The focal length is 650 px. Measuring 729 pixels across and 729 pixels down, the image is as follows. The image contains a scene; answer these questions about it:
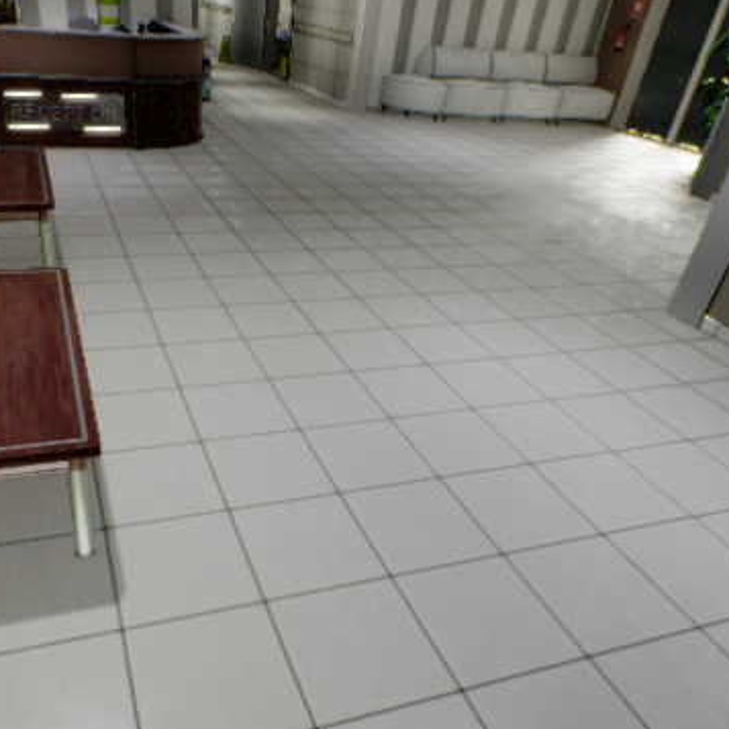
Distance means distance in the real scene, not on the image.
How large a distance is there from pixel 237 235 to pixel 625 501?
3829 mm

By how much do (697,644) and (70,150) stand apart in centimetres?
783

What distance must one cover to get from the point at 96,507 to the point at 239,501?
1.92ft

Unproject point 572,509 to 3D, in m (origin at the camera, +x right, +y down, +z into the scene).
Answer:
(0.90, 0.66, 3.01)

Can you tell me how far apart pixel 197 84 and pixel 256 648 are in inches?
312

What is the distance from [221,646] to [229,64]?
17780 millimetres

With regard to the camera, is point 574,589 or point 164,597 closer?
point 164,597

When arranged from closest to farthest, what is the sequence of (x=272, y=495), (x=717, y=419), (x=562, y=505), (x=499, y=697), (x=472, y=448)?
1. (x=499, y=697)
2. (x=272, y=495)
3. (x=562, y=505)
4. (x=472, y=448)
5. (x=717, y=419)

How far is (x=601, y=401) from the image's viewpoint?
156 inches

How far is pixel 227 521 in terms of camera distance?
2.54m

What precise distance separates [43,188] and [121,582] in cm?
322

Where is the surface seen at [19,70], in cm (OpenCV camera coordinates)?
(-380, -320, 705)

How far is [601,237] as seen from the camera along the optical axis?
7025mm

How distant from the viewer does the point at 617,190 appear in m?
9.07

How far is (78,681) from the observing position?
181 cm

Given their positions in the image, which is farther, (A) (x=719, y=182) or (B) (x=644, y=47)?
(B) (x=644, y=47)

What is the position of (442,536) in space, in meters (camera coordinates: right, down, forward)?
(0.31, 0.71, 2.70)

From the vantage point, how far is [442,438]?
3.35m

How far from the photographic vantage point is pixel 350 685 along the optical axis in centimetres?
199

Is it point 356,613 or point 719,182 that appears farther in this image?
point 719,182

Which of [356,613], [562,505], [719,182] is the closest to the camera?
[356,613]

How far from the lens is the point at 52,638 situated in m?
1.91

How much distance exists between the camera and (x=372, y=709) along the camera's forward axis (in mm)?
1929
